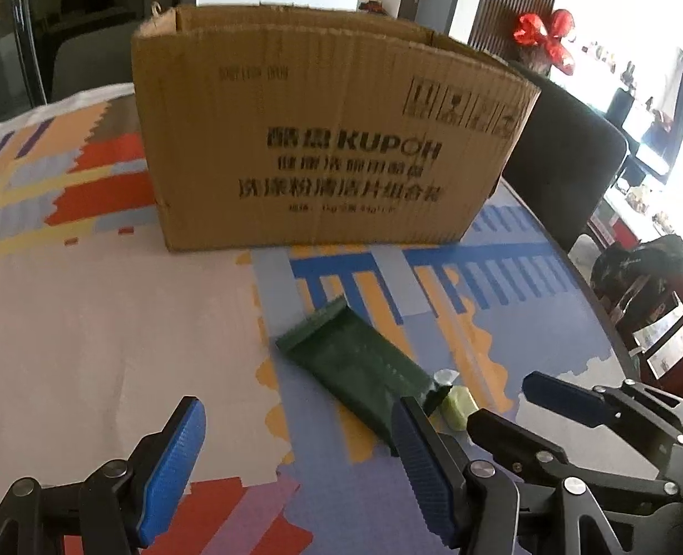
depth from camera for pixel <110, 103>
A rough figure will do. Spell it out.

thirty-nine centimetres

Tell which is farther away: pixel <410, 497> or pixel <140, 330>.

pixel <140, 330>

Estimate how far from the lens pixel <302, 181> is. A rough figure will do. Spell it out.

nineteen centimetres

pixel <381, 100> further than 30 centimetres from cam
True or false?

false

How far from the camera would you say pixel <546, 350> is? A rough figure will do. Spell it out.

twenty-three centimetres

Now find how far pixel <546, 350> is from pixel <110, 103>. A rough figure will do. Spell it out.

sixty-two centimetres

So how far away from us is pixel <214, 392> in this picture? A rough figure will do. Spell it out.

sixteen centimetres

